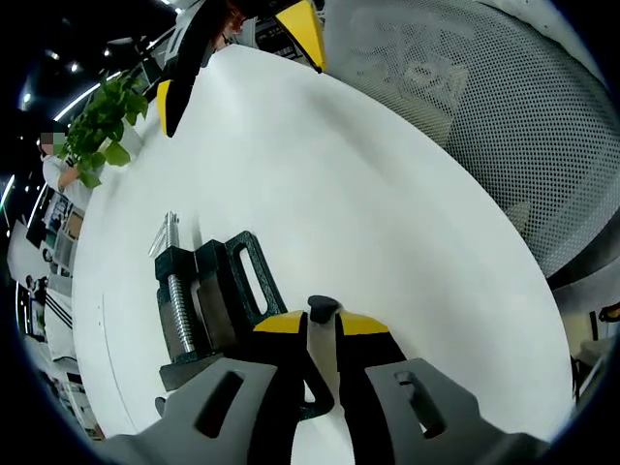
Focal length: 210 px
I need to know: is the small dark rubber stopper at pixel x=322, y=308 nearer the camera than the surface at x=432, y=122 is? Yep.
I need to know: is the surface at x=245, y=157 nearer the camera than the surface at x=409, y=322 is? Nope.
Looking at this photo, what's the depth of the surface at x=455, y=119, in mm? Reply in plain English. It's about 155 millimeters away.
